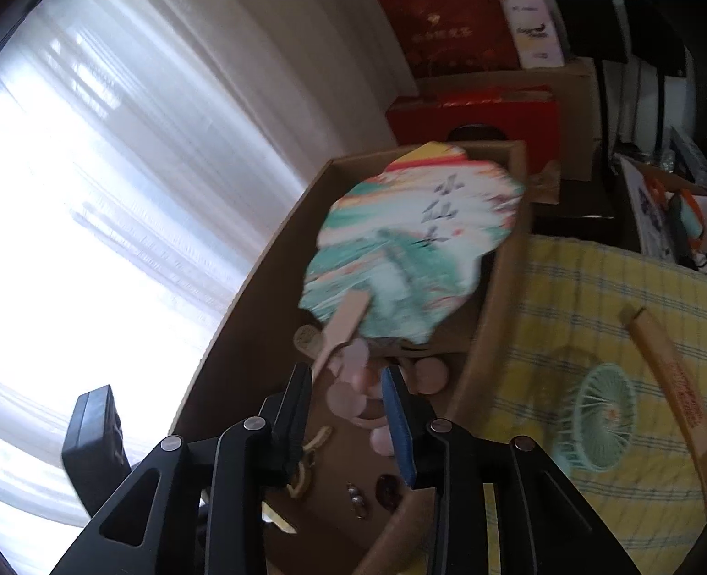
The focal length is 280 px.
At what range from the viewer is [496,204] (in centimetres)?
17.0

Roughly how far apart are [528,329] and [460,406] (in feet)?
0.495

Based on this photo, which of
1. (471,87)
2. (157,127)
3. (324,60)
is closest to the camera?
(157,127)

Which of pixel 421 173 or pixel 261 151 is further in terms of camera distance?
pixel 261 151

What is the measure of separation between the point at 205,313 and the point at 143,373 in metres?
0.134

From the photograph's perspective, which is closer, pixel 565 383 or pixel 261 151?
pixel 565 383

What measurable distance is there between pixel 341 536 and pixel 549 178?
0.638m

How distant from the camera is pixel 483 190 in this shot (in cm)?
18.2

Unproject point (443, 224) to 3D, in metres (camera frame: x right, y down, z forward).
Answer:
(0.064, -0.045, 0.191)

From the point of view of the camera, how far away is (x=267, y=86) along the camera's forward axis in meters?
0.237

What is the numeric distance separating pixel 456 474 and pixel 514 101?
1.660 ft

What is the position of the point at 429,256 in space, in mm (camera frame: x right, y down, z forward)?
(51, -21, 186)

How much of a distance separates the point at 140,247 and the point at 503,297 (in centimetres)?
37.3

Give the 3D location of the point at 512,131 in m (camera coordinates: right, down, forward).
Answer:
(0.279, -0.274, 0.379)

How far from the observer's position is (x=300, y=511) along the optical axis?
20.9cm

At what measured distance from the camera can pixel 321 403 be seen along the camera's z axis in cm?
27.8

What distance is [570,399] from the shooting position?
6.72 inches

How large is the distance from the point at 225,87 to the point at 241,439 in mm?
376

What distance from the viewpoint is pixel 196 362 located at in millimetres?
378

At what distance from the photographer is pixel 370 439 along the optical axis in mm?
229

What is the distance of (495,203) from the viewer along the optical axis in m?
0.170

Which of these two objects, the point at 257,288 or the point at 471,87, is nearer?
the point at 257,288

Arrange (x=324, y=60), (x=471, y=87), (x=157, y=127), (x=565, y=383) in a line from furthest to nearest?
(x=471, y=87)
(x=324, y=60)
(x=157, y=127)
(x=565, y=383)
